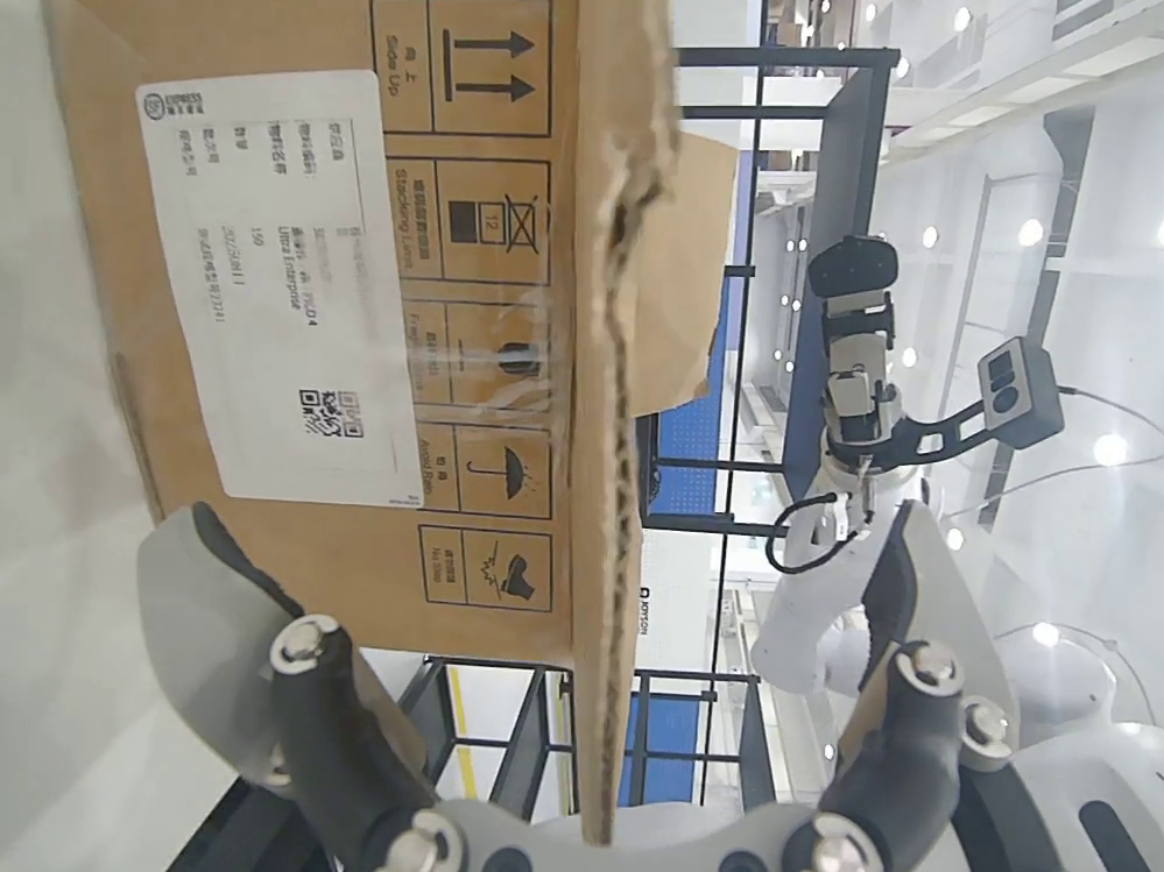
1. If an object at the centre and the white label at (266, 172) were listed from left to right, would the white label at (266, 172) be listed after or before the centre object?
before
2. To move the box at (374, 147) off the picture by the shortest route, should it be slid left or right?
left
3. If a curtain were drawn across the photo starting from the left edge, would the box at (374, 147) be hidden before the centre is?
yes
